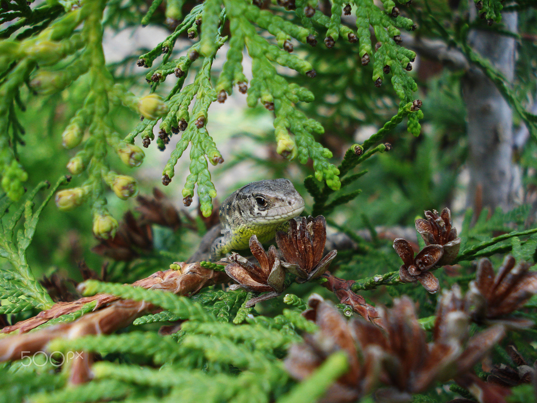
the brown dried cone at (305, 248) how wide
-> 0.4 inches.
Give me a length estimate for the cluster of brown cones at (288, 258).
-> 0.7 inches.
Estimate the distance between the camera and the cluster of brown cones at (288, 258).
A) 2.5 inches B) 1.3 inches C) 0.6 inches D) 0.3 inches
-> A)
